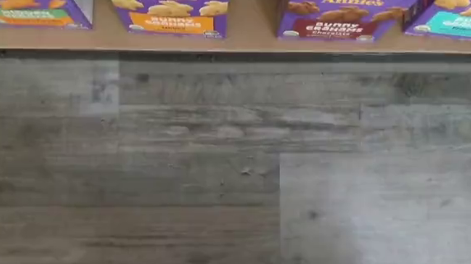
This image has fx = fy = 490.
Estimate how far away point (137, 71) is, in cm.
76.6
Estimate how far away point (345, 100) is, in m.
0.77
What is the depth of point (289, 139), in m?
0.76
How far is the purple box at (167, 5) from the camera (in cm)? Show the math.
True size ≈ 13.6 cm
Endpoints: (114, 5), (228, 5)
Apparent size = 228 − 114 = 114 px
Depth = focal length × true size / apparent size = 490 × 13.6 / 114 = 58.5 cm
